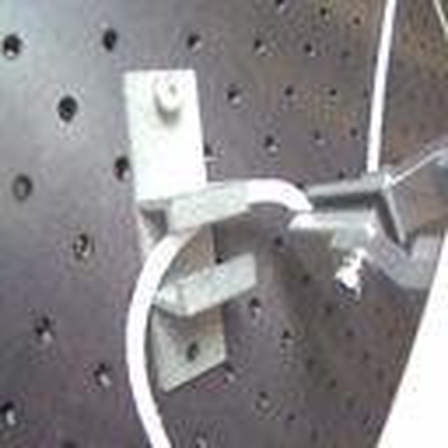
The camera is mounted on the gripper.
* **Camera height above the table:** 12.2 cm
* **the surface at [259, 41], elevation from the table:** 0.0 cm
